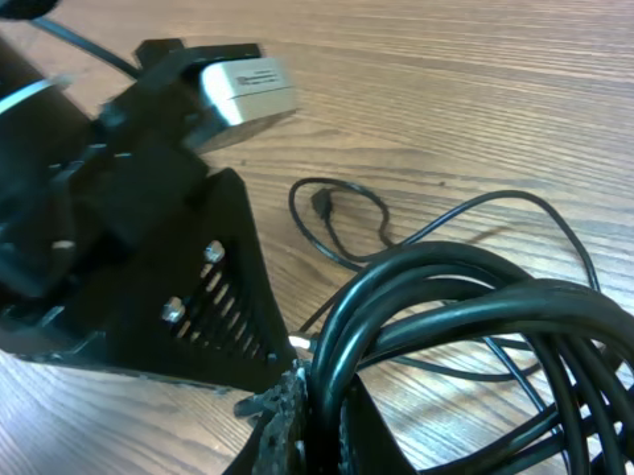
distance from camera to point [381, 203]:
35.4 cm.
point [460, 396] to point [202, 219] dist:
22.9 cm.
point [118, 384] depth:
40.4 cm.
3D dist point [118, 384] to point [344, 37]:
40.7 cm.
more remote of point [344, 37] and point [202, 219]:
Point [344, 37].
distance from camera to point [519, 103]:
33.4 cm.
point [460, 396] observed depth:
27.9 cm.
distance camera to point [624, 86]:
30.5 cm.
